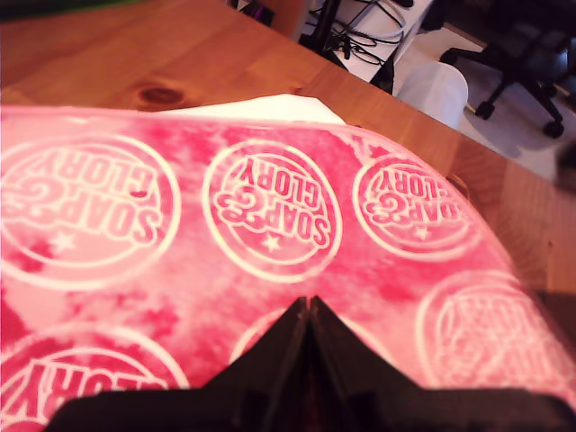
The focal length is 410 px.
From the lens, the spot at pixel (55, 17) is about 31.4 centimetres away.
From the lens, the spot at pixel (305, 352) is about 10.8 centimetres away.
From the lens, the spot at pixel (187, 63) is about 32.2 centimetres away.
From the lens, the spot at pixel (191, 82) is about 30.9 centimetres away.
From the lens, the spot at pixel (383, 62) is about 113.5 centimetres away.
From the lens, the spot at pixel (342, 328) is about 10.6 centimetres away.
